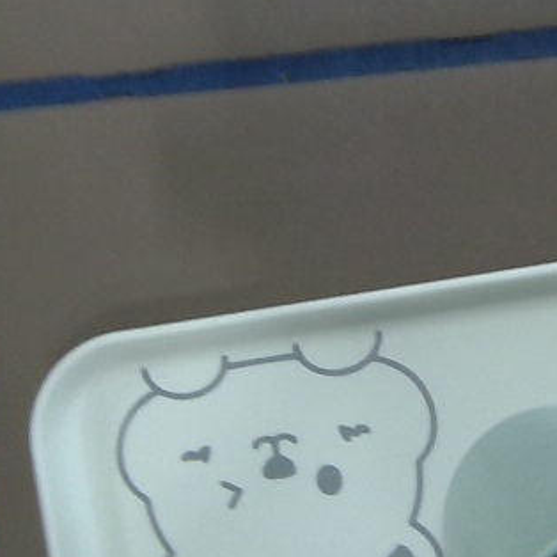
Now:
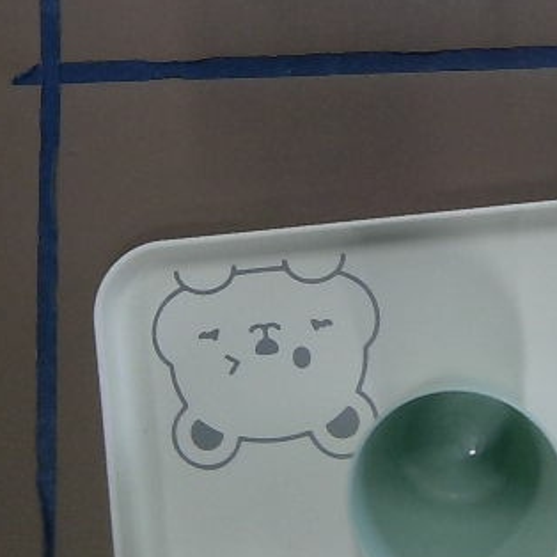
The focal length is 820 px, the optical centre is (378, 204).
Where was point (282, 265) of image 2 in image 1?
[294, 352]
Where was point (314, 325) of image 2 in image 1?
[344, 434]
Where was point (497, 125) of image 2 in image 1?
out of view
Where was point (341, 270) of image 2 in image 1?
[377, 355]
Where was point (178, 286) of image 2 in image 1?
[148, 389]
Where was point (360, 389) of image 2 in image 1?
[416, 520]
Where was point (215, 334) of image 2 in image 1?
[205, 453]
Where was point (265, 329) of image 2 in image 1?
[274, 442]
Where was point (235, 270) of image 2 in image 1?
[227, 363]
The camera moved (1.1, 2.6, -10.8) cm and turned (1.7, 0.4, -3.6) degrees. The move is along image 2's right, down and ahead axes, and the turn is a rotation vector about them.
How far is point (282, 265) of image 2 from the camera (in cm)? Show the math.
Match in image 1: (294, 352)
Lens distortion: small
Corrected for the turn = (294, 352) rotated by (-1.7, -0.4, 3.6) degrees = (278, 372)
Shift in y = 372 - 265 = 107 px
Pixels from centre = 372 - 204 = 168 px
Depth = (focal length * move down - pixels from centre * move ahead) / shift = (820 * 2.6 - 168 * (-10.8)) / 107 = (2132 - (-1814.4)) / 107 = 3946.4 / 107 = 36.9 cm
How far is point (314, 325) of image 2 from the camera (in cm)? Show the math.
Match in image 1: (344, 434)
Lens distortion: small
Corrected for the turn = (344, 434) rotated by (-1.7, -0.4, 3.6) degrees = (323, 458)
Shift in y = 458 - 325 = 133 px
Pixels from centre = 458 - 204 = 254 px
Depth = (focal length * move down - pixels from centre * move ahead) / shift = (820 * 2.6 - 254 * (-10.8)) / 133 = (2132 - (-2743.2)) / 133 = 4875.2 / 133 = 36.7 cm
